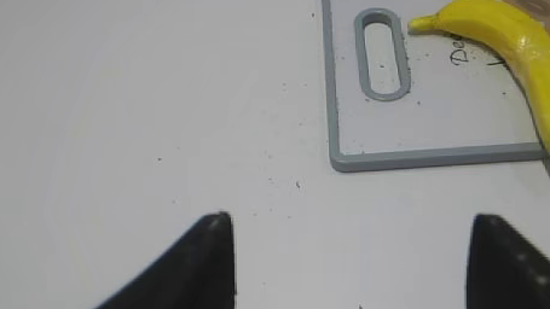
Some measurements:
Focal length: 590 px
Input: Will moving the gripper forward by 60 cm overshoot the banana at the fingertips?
Output: yes
Input: In the image, to move the banana to the cutting board at (415, 100), is the direction down or up?
Output: down
Input: Which way does the cutting board at (415, 100) need to move, left or right, to be horizontally centred in the photo?
Output: left
Input: If the banana stays put, does the gripper need to shift left to align with it?
Output: no
